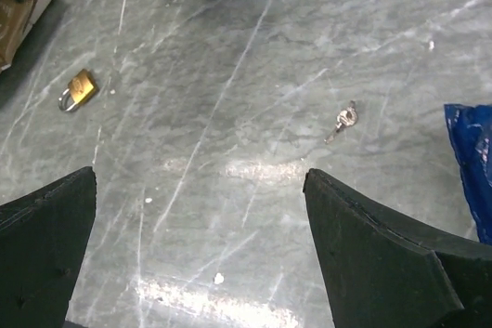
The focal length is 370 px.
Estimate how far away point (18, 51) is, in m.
0.544
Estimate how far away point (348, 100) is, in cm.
31.0
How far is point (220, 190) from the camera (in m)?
0.342
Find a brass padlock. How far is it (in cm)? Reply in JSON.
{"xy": [81, 89], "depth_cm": 44.5}
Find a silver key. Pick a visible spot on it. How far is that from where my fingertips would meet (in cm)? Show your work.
Where the fingertips would meet: pixel (199, 175), depth ≈ 14.9 cm
Silver key: pixel (347, 118), depth ≈ 30.6 cm
Ahead = object depth − fingertip depth = 30.6 − 14.9 = 15.7 cm
Right of the fingertips ≈ 11.9 cm
Down from the fingertips ≈ -2.8 cm
Distance = √(ahead² + right² + down²) = √(15.7² + 11.9² + (-2.8)²) = 19.9 cm
